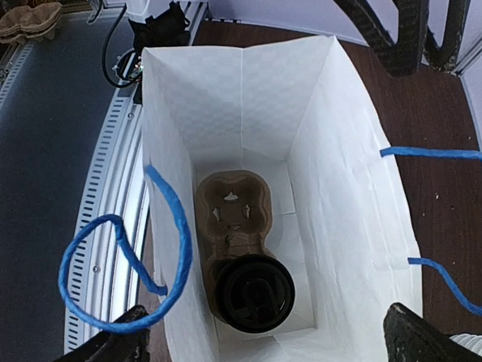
The carrier seen at x=231, y=209 is located 0.333 m from the end effector's fingertips.
